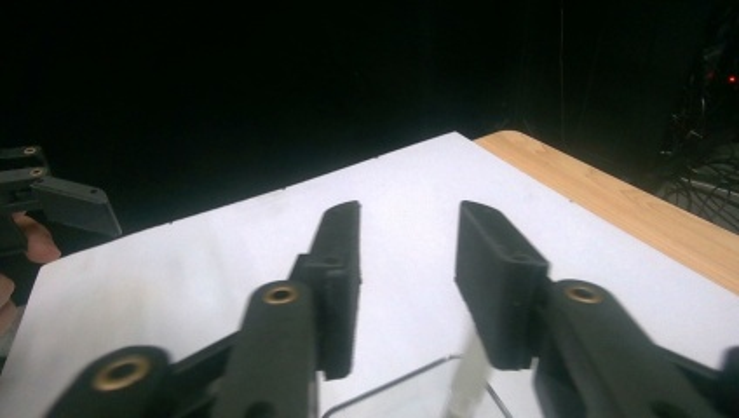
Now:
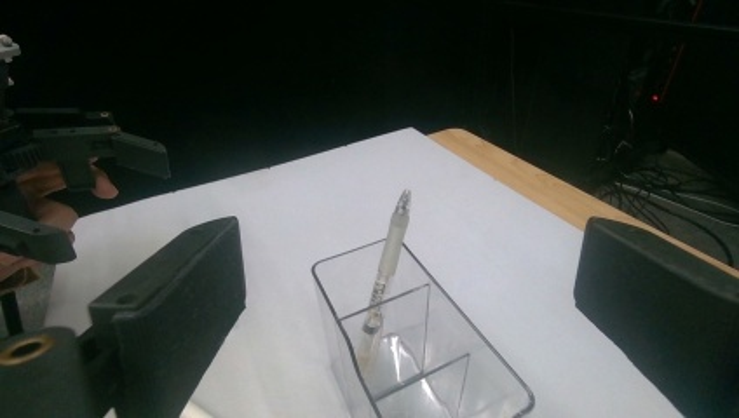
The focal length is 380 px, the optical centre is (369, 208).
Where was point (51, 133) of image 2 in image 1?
out of view
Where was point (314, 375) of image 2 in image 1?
out of view
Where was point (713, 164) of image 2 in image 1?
out of view
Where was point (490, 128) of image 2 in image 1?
[536, 122]
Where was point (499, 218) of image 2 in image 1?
[587, 260]
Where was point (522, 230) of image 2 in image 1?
[623, 280]
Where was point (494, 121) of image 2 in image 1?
[540, 114]
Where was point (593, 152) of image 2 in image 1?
[657, 145]
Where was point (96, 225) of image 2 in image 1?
[75, 269]
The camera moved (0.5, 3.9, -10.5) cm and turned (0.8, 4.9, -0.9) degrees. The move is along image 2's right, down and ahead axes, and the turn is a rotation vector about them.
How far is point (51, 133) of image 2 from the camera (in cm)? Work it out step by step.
Match in image 1: out of view, so can't triangulate
Estimated depth ~ 25.4 cm
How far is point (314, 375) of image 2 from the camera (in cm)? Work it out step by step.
Match in image 1: out of view, so can't triangulate
Estimated depth ~ 28.2 cm
